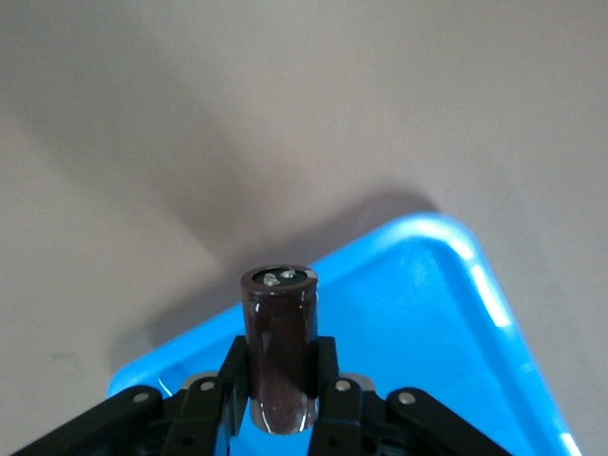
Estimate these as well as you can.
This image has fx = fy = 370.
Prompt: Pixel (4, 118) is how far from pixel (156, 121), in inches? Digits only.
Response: 3.7

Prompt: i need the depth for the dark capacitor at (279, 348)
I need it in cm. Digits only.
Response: 13.1

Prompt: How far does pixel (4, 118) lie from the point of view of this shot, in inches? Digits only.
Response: 8.8

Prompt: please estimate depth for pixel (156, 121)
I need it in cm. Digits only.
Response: 22.0

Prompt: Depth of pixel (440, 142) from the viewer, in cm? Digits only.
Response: 21.9

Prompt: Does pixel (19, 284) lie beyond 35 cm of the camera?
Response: No.

